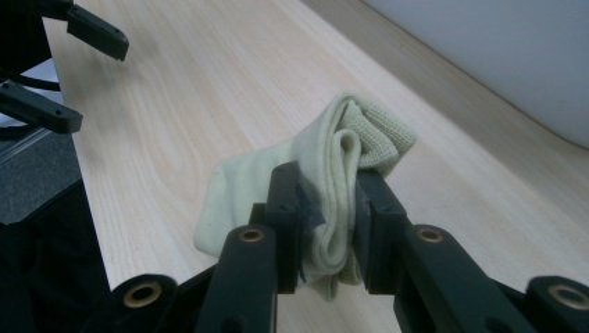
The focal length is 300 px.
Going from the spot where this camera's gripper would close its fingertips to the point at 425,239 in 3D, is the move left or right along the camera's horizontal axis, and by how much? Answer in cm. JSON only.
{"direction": "right", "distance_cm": 2.0}

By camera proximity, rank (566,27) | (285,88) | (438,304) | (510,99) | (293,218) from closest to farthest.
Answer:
(438,304), (293,218), (566,27), (510,99), (285,88)

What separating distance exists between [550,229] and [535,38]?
3.37 inches

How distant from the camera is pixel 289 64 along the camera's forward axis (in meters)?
0.215

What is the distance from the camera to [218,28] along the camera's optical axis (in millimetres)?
249

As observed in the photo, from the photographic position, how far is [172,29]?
0.855 ft

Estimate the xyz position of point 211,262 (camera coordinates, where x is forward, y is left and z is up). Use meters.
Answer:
(0.163, 0.044, -0.052)

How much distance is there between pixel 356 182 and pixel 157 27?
0.259m

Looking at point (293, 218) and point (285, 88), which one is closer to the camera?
point (293, 218)

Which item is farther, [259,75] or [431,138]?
[259,75]

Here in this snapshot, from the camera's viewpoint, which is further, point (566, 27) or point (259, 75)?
point (259, 75)

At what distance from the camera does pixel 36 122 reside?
18.2 cm

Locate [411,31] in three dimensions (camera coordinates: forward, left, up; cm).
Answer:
(19.8, -7.8, 9.0)

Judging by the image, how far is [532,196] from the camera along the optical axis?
0.144 metres

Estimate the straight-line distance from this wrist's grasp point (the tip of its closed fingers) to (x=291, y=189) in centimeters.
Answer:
3.1

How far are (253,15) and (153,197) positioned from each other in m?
0.165

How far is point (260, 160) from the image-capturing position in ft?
0.371

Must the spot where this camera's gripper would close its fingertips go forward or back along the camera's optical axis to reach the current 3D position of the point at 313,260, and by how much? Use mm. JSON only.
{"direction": "back", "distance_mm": 27}

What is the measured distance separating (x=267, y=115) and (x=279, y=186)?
0.122 metres

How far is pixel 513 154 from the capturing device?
6.09 inches

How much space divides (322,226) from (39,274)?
287 mm

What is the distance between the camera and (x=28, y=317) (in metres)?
0.238

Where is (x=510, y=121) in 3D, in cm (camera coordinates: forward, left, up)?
(16.3, -11.8, 2.5)

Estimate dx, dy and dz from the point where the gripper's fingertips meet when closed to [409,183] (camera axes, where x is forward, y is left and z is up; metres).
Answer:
(0.047, -0.052, 0.000)

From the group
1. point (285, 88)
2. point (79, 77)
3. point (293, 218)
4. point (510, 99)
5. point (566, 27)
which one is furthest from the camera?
point (79, 77)

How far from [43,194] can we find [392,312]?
1.211 meters

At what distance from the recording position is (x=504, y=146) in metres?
0.158
